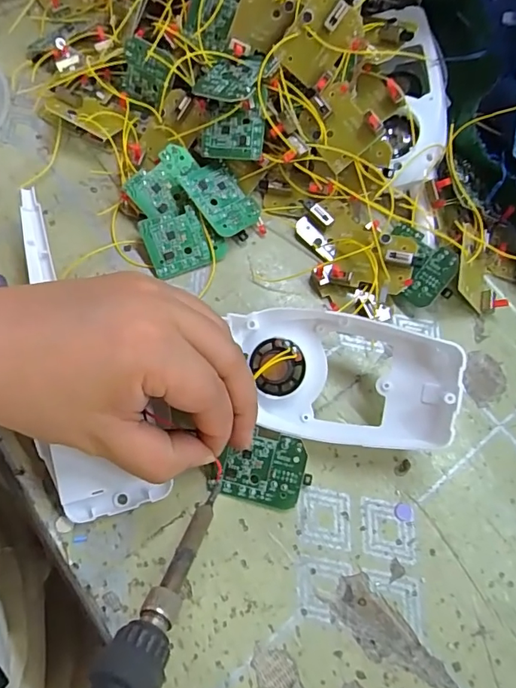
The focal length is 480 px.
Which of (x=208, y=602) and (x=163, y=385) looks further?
(x=208, y=602)

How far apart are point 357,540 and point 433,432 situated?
2.38 inches

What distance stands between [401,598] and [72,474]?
0.506 feet

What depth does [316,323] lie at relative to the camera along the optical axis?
0.236 meters

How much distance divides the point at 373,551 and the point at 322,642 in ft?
0.143

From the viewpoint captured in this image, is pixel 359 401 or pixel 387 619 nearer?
pixel 387 619

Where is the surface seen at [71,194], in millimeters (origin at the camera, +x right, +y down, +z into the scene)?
(-111, -89, 284)

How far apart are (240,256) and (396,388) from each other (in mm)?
114

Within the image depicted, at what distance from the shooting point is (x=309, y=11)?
251mm

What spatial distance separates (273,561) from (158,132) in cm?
24.5

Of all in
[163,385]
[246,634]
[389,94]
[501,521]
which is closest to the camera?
[163,385]

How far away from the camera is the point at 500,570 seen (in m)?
0.217

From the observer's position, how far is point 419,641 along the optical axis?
0.205 meters

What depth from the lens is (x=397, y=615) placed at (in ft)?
0.683

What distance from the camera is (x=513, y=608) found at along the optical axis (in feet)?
0.692

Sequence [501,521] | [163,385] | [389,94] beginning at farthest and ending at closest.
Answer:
[389,94] → [501,521] → [163,385]

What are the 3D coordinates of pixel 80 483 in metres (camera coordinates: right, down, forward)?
(-0.077, 0.061, 0.208)

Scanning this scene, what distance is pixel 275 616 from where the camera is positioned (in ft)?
0.674

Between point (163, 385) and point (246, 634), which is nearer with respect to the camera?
point (163, 385)

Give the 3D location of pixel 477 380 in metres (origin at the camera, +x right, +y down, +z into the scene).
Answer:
(0.115, 0.019, 0.250)

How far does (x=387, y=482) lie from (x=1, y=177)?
0.915ft

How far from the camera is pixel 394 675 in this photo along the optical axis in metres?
0.199

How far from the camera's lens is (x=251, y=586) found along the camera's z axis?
0.210m
